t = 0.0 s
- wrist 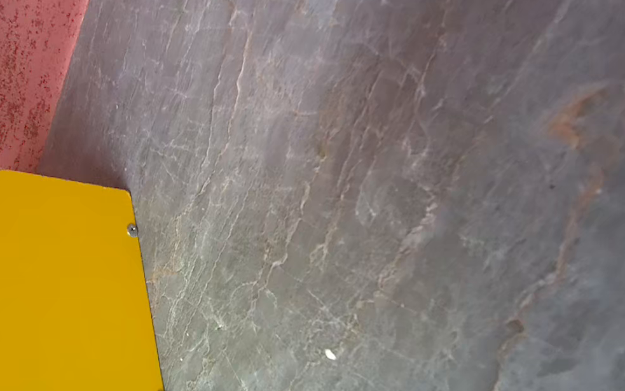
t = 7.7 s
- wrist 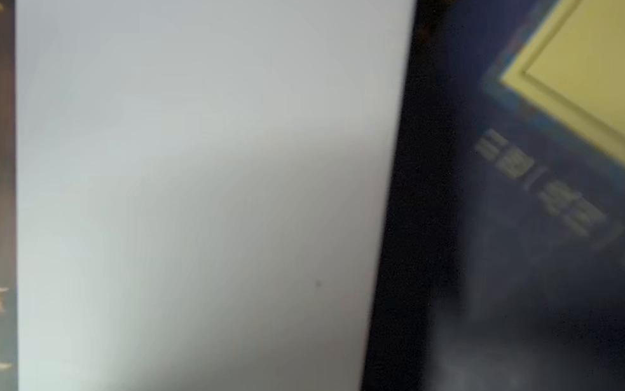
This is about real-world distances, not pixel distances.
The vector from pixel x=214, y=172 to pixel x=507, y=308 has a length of 2.1 inches.
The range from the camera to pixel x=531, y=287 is 3.2 inches.
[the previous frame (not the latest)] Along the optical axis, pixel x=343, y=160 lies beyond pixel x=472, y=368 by 1.8 inches.
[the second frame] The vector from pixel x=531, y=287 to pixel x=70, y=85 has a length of 3.3 inches.
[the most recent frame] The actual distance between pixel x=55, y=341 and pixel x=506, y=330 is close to 3.2 inches.
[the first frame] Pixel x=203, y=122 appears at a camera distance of 11.8 inches.
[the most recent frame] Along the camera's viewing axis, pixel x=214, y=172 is 2.9 inches out.
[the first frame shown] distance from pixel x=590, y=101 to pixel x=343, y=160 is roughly 3.6 inches
